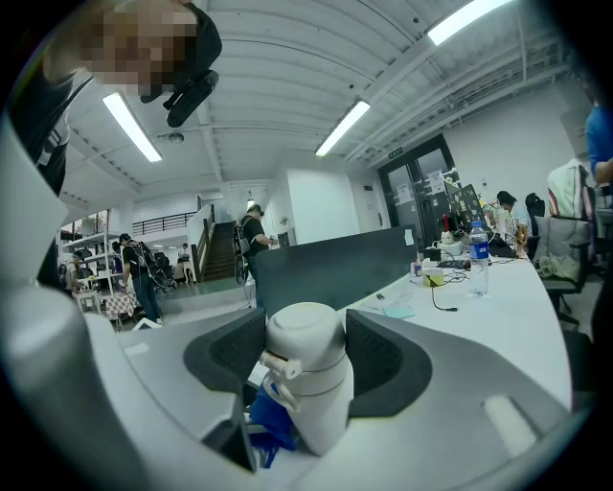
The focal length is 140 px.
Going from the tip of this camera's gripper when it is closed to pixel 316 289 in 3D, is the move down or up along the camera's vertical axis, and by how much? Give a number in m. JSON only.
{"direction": "down", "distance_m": 0.096}

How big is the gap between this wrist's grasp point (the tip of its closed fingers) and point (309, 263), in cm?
31.7

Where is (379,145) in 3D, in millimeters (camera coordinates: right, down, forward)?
(1628, -2130, 2720)

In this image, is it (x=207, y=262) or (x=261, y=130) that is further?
(x=207, y=262)

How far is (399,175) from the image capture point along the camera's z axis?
308.6 cm

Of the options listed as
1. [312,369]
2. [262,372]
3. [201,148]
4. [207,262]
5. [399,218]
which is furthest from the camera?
[207,262]

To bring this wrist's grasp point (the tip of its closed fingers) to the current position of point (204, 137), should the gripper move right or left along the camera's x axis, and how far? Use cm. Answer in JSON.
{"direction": "left", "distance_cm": 142.8}

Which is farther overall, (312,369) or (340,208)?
(340,208)

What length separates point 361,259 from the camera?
0.509m

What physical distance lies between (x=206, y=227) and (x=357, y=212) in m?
6.462

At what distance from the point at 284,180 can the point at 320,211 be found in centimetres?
88.9

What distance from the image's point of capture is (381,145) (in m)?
2.736

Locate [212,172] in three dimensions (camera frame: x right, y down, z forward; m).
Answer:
(-2.094, -1.504, 2.702)

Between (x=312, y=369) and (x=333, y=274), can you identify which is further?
(x=333, y=274)

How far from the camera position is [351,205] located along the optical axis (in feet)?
9.811

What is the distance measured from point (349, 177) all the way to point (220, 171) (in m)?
2.858

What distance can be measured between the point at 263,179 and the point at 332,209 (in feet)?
5.964

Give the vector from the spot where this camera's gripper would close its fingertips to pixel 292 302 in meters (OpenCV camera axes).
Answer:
(-0.034, 0.125, 0.289)

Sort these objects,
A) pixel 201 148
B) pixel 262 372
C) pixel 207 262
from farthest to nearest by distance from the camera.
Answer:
pixel 207 262
pixel 201 148
pixel 262 372

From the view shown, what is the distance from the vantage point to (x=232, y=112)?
145.2 cm

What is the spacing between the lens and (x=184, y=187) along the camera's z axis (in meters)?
2.594

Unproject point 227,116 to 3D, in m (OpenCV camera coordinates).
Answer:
(-1.095, -1.704, 1.488)

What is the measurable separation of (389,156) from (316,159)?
59.99 inches

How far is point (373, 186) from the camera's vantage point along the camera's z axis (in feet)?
11.224

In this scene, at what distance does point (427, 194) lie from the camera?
255.5cm

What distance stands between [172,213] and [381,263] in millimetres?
8505

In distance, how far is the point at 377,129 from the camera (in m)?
2.046
